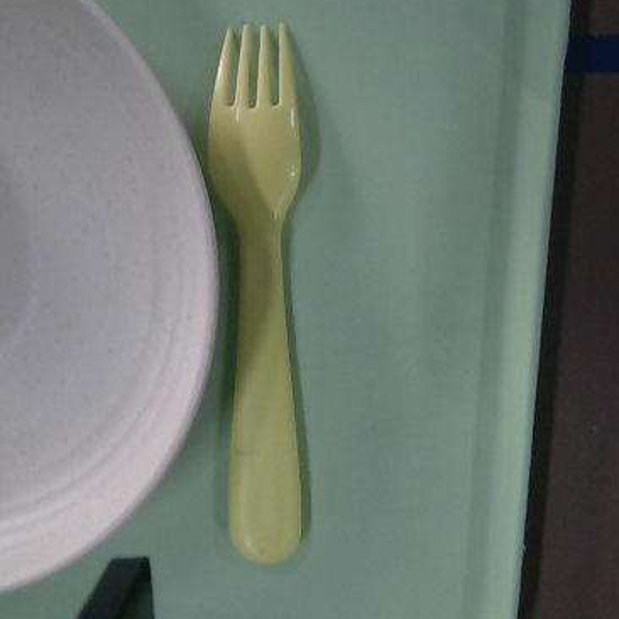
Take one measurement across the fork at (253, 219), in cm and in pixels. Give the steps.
Real size: about 15.5 cm
Edges: (253, 31), (255, 560)
Size in pixels = sqrt((255 - 253)^2 + (560 - 31)^2) = 529 px
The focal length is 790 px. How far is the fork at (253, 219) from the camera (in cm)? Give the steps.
Distance = focal length * real size / size in pixels = 790 * 15.5 / 529 = 23.1 cm
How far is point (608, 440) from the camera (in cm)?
22.3
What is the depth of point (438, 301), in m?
0.22
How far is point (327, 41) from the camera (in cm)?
21.6
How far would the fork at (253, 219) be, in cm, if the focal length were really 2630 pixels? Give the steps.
Distance = focal length * real size / size in pixels = 2630 * 15.5 / 529 = 77.1 cm
